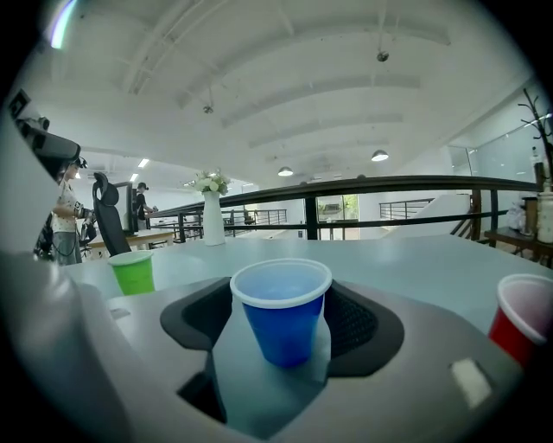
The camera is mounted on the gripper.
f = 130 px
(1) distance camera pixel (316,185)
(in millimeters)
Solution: About 685 mm.
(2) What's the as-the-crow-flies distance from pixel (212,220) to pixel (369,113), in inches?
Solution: About 199.5 in.
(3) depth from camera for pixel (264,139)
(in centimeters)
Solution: About 457.8 cm.
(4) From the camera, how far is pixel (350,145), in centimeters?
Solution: About 448.5 cm.
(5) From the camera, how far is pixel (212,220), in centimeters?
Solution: About 54.3 cm.
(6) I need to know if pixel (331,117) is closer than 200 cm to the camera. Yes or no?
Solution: No.
